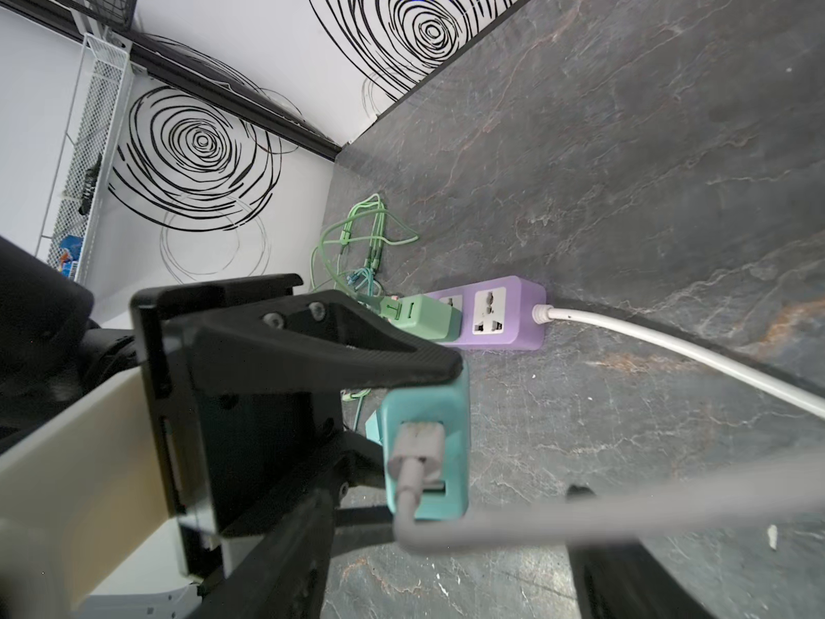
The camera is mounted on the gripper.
Based on the image, should the gripper go left or right to approach the purple strip at x=502, y=316? Answer in JSON.
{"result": "right"}

Should the gripper move to the right or to the left in order to line up with the green adapter at x=423, y=319? Answer in JSON.
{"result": "left"}

